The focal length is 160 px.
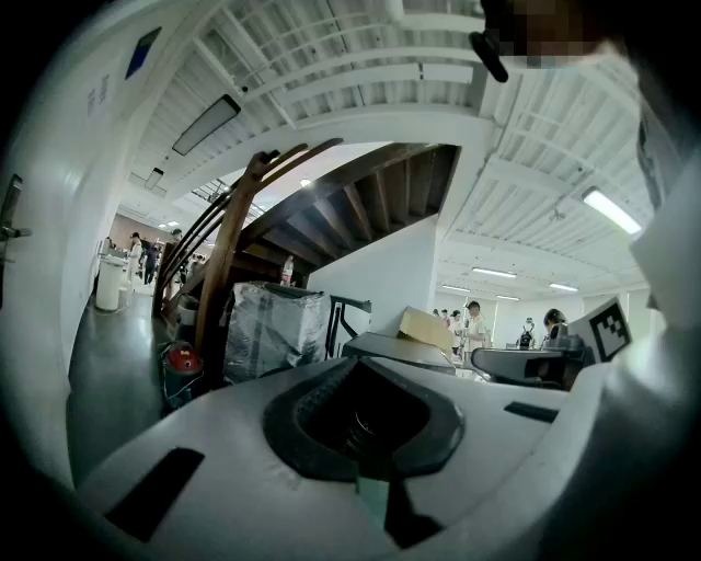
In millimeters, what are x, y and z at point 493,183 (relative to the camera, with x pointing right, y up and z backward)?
(1560, 1078, -1385)

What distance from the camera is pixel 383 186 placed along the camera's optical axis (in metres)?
1.442

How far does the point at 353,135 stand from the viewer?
3.567ft

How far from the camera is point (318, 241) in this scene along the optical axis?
5.996 ft

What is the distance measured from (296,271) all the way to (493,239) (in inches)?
135.06

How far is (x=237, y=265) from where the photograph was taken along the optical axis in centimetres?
155.6

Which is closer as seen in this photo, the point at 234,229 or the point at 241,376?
the point at 241,376

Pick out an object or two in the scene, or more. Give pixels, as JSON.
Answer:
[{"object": "red canister", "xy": [184, 357]}]

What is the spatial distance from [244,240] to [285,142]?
3.331 feet

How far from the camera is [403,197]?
1.624 meters

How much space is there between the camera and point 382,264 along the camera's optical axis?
88.99 inches

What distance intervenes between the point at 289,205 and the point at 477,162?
5.314 ft

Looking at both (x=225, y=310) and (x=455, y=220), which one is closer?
(x=225, y=310)

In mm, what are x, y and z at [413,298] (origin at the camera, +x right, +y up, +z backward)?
(784, -266, -2143)

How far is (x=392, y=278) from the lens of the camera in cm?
221.5

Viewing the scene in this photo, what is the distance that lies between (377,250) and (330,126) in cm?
158.5

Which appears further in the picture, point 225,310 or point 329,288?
point 329,288

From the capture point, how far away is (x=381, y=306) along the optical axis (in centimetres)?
219.7
